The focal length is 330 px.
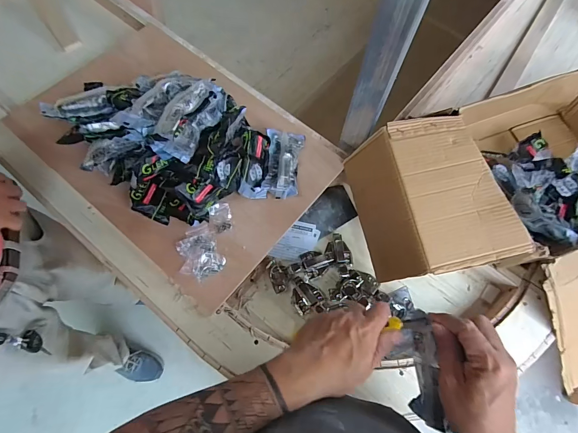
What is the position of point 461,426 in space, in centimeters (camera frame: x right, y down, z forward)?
(17.9, 21.8, 33.5)

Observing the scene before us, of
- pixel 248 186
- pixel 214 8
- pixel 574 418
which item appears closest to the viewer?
pixel 248 186

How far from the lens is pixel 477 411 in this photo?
0.323 meters

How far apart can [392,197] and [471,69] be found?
547 millimetres

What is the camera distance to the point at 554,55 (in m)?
0.854

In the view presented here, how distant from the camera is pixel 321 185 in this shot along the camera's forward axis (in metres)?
0.633

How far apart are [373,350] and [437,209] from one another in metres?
0.249

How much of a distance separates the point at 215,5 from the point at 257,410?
1757mm

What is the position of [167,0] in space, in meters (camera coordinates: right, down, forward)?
(-0.541, -0.965, 1.470)

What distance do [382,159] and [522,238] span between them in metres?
0.244

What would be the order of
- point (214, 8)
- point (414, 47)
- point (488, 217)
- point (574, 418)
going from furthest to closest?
point (414, 47), point (214, 8), point (574, 418), point (488, 217)

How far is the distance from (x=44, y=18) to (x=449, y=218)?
1042 mm

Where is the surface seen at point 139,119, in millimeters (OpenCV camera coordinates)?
(-230, -150, 511)

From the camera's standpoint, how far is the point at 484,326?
0.365m

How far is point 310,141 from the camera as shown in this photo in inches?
25.81

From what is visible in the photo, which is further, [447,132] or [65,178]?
[65,178]

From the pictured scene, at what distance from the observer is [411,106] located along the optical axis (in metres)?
0.703

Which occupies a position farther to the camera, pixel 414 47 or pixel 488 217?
pixel 414 47

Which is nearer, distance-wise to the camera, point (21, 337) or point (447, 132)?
point (447, 132)

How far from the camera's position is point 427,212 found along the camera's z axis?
508 millimetres

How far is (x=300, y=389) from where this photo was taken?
35.6 centimetres

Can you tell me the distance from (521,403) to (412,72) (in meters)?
1.812

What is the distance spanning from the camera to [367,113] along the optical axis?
537 millimetres
